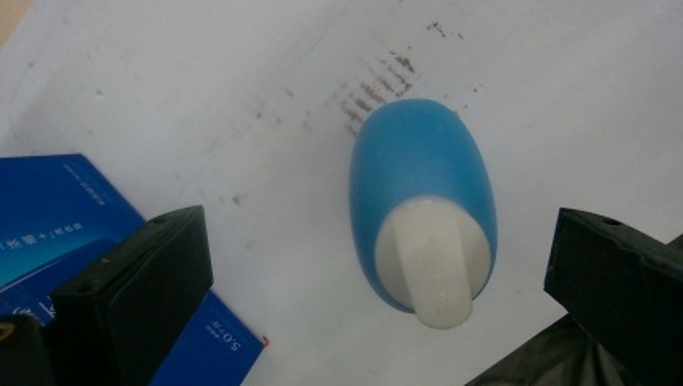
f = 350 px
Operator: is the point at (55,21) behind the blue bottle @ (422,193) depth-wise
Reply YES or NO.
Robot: YES
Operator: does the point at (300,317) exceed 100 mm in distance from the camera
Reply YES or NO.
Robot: YES
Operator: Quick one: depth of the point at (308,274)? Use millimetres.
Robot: 310 mm
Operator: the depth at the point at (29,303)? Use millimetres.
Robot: 200 mm
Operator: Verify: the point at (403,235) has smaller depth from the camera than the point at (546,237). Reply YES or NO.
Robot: YES
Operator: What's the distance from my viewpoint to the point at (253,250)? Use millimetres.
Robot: 312 mm
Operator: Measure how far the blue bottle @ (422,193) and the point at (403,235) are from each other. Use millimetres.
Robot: 20 mm
